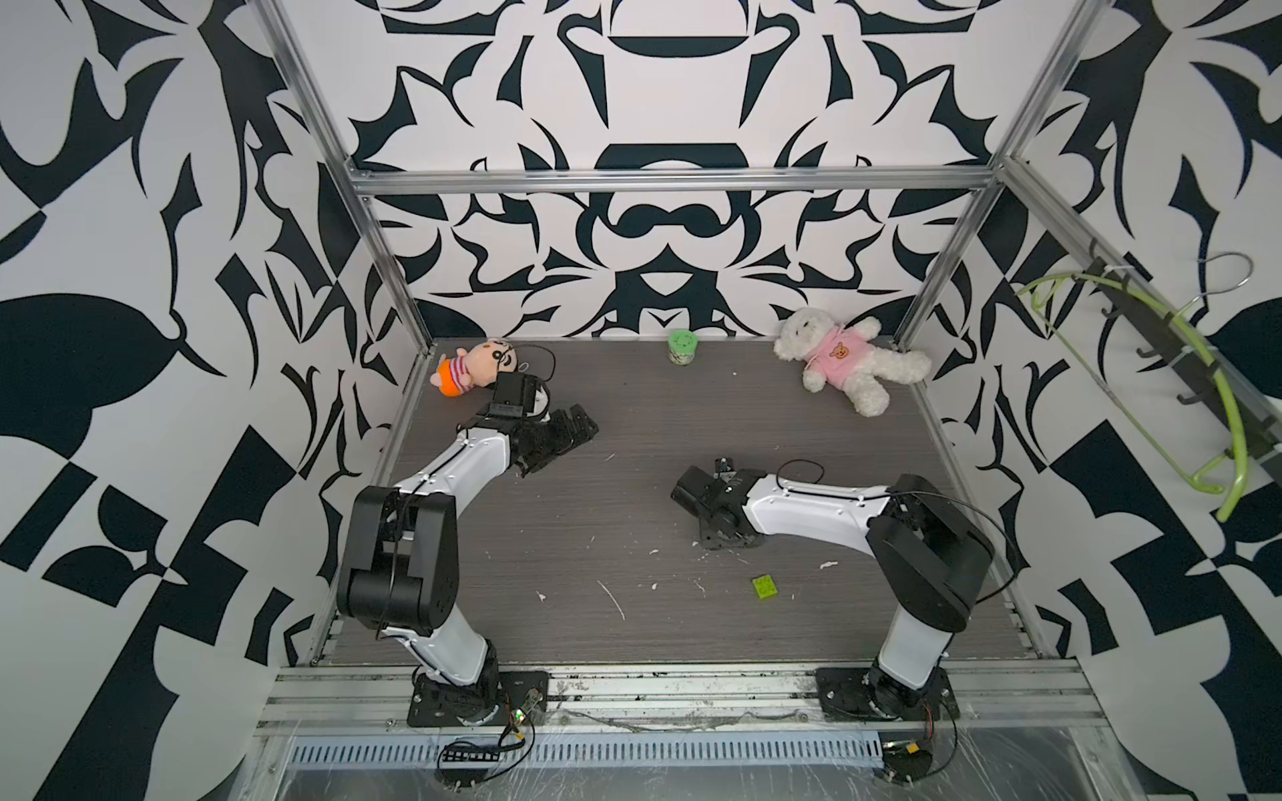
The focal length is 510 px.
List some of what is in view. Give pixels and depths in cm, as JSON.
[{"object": "white teddy bear pink shirt", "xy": [842, 358], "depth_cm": 108.7}, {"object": "green lidded plastic jar", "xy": [682, 342], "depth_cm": 115.5}, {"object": "aluminium front rail", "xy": [1013, 700], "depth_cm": 76.7}]
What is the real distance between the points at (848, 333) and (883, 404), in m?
0.194
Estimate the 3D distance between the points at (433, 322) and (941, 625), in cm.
114.2
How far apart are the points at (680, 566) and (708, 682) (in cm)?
18.0
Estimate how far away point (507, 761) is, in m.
0.707
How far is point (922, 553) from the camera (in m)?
0.477
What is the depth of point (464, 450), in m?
0.596
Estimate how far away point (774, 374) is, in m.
1.158
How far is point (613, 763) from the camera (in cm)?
70.9
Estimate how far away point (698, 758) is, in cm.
71.4
